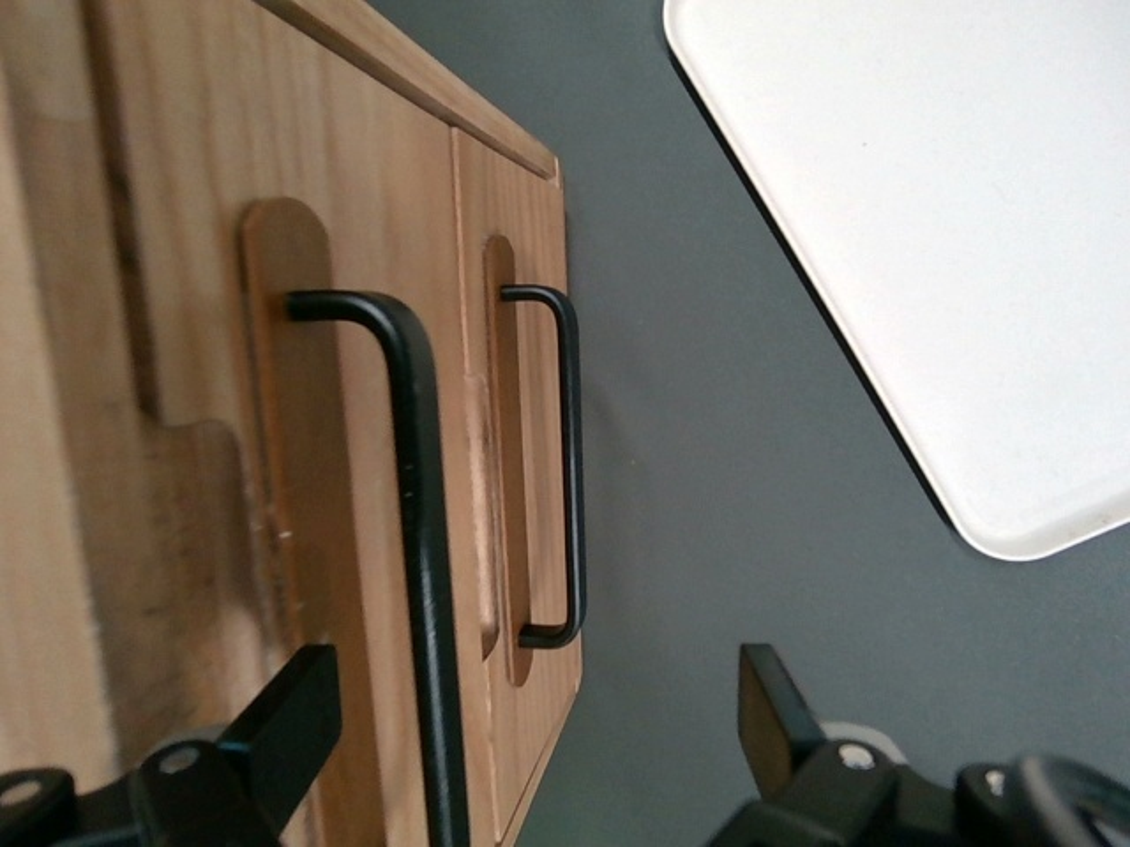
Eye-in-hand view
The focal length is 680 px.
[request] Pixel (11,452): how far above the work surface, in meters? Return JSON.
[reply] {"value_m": 0.338}
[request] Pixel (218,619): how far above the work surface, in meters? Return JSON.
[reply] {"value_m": 0.313}
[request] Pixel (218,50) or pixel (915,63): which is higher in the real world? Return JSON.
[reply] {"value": "pixel (218,50)"}
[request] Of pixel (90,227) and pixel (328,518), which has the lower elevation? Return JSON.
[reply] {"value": "pixel (328,518)"}
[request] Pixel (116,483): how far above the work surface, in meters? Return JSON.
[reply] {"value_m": 0.329}
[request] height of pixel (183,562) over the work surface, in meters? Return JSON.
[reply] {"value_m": 0.319}
